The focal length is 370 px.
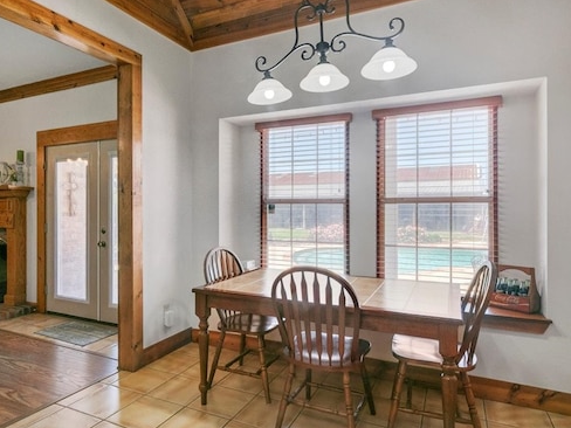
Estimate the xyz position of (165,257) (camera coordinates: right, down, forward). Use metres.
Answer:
(-1.06, 0.38, 3.20)

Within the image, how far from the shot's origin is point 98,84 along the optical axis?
3933mm

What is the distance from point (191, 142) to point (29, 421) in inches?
95.3

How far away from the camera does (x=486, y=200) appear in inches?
108

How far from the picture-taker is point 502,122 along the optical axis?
8.87 ft

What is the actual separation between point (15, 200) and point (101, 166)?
1.31 metres

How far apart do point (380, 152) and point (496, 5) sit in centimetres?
118

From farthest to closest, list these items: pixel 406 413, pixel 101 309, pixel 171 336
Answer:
pixel 101 309
pixel 171 336
pixel 406 413

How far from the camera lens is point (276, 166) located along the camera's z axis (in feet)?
11.3

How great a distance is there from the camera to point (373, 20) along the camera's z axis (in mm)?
2798

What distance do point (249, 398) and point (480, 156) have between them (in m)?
2.34

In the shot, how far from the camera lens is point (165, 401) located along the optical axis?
93.9 inches

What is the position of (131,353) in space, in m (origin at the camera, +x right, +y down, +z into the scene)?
(-1.19, 1.08, 2.81)

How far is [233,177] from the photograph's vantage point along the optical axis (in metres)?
3.51

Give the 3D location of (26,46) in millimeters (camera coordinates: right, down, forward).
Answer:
(-2391, -1548, 3256)

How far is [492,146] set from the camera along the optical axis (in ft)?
8.96

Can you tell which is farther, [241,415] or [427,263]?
[427,263]

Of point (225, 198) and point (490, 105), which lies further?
point (225, 198)

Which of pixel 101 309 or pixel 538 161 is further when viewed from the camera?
pixel 101 309

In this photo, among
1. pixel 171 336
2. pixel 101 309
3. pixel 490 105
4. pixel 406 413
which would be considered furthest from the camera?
pixel 101 309

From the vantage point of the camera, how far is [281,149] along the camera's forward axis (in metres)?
3.42

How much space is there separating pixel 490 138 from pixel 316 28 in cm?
155

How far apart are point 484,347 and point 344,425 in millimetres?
1092
